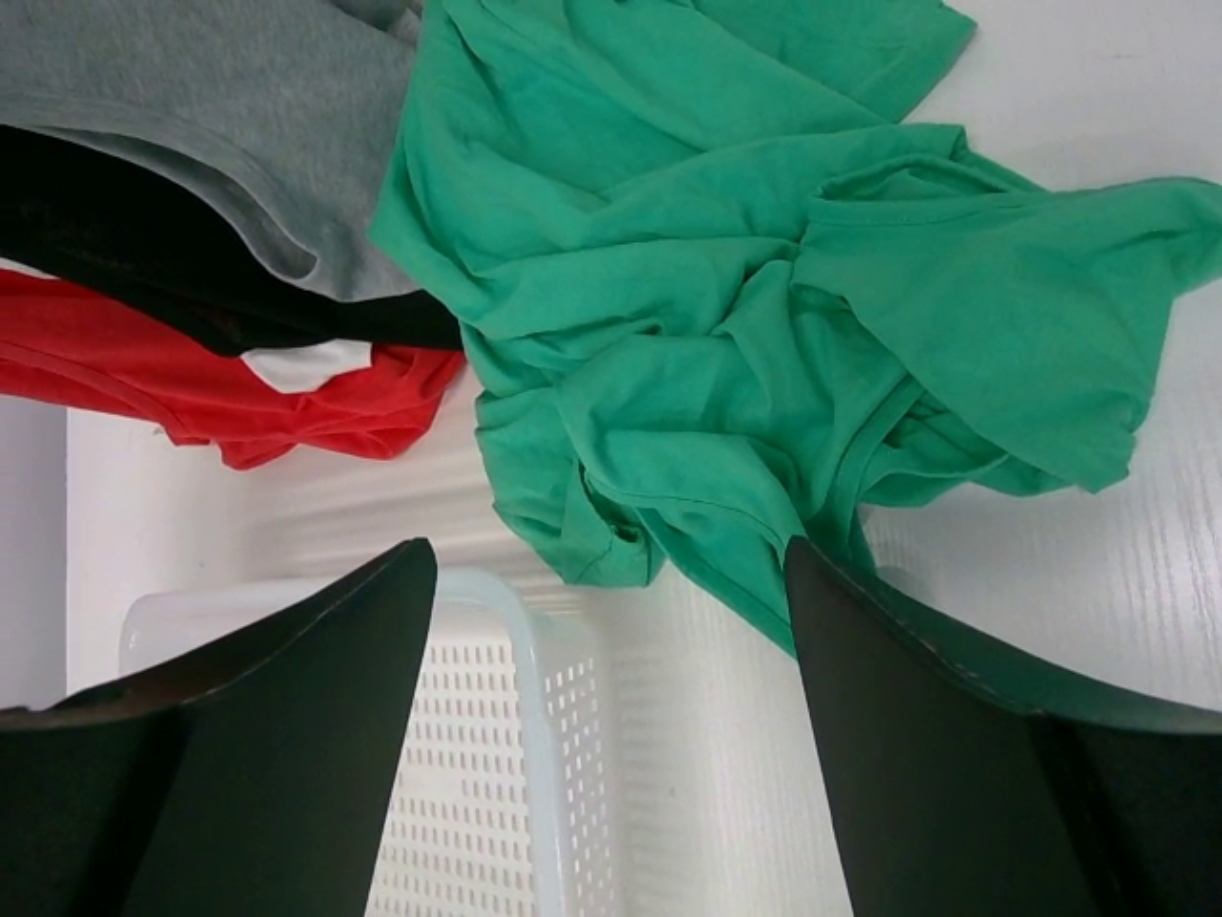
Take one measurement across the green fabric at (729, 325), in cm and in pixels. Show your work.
Physical size ≈ 30.0 cm
Edge pixels: (464, 325), (1165, 325)
Apparent size = 1165 - 464 = 701 px
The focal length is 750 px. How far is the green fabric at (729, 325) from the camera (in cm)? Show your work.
Depth = focal length × physical size / apparent size = 750 × 30.0 / 701 = 32.1 cm
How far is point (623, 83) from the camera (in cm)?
34.1
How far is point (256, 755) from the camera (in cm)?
7.8
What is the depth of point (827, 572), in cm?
12.3
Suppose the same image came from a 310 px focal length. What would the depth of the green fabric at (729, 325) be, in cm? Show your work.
Depth = focal length × physical size / apparent size = 310 × 30.0 / 701 = 13.3 cm
